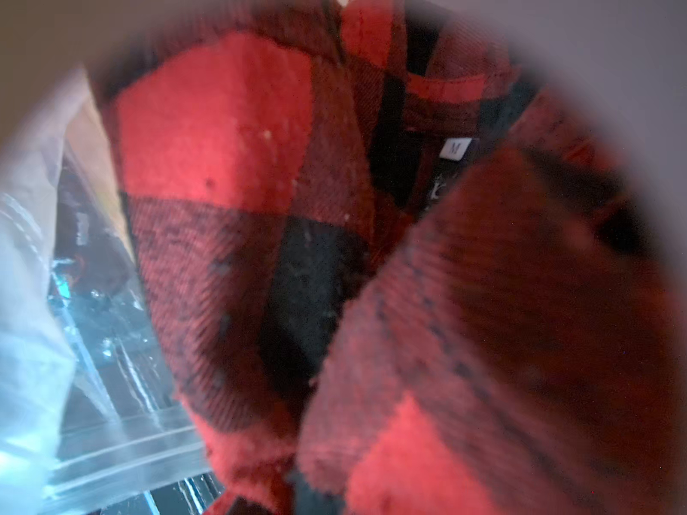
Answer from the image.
1. Point [319, 171] — depth? Tell me briefly.
In this image, the depth of point [319, 171] is roughly 2.4 inches.
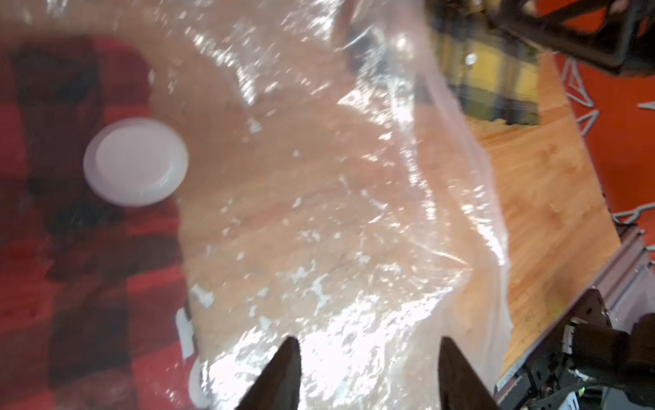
2. Point [362, 211] — depth? Tell me briefly.
In this image, the depth of point [362, 211] is roughly 11.9 inches.
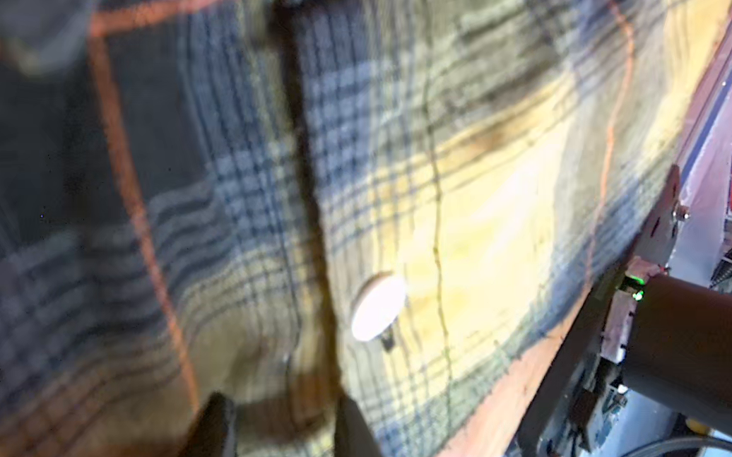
3. Point [164, 55] — depth? Tell me briefly.
In this image, the depth of point [164, 55] is roughly 2.2 inches.
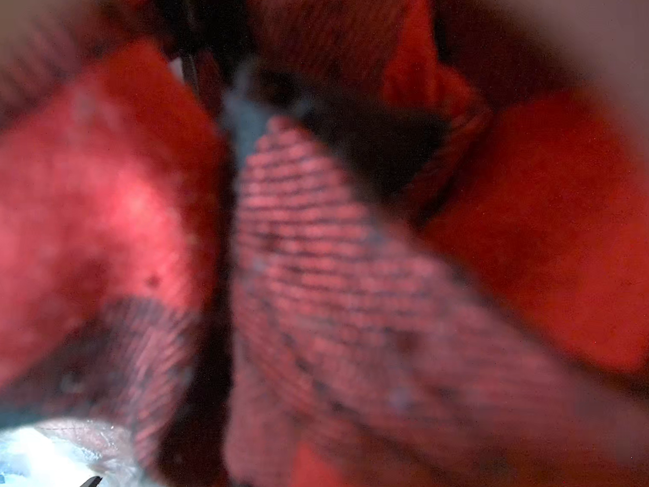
4. Point [327, 413] — depth? Tell me briefly.
In this image, the depth of point [327, 413] is roughly 2.3 inches.
